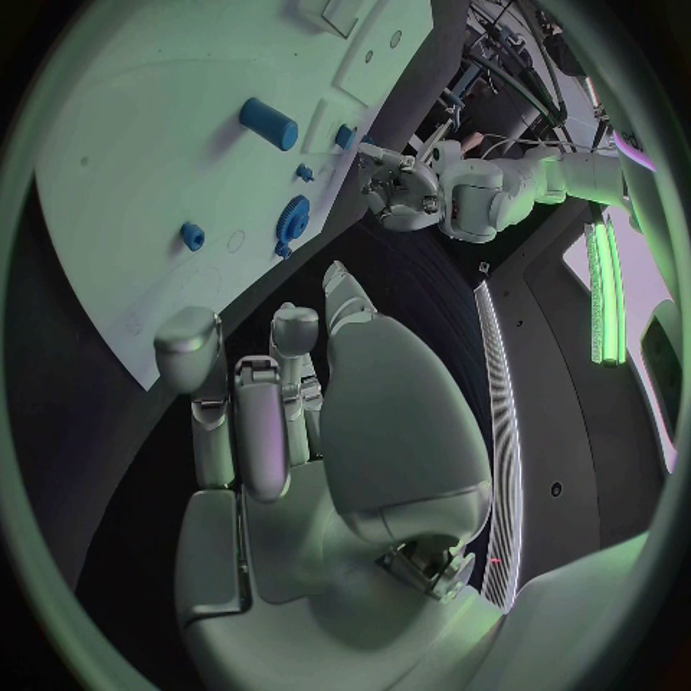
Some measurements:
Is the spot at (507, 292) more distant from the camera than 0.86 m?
yes
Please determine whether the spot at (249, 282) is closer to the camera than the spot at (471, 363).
yes
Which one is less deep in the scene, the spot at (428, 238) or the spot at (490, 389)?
the spot at (490, 389)
